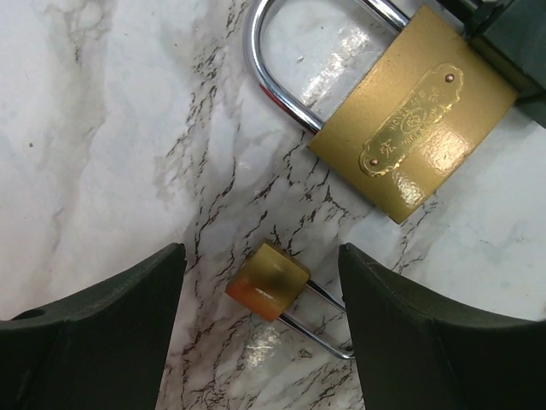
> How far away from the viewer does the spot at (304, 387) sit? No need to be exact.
17 centimeters.
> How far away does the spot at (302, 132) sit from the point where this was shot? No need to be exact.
14 centimeters.
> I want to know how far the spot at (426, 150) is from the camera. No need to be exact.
13 centimeters.
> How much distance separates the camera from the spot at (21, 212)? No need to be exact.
16 centimeters.
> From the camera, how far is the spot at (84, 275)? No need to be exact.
16 centimeters.
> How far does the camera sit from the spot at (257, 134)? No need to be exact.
14 centimeters.
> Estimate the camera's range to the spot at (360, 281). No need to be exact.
11 centimeters.
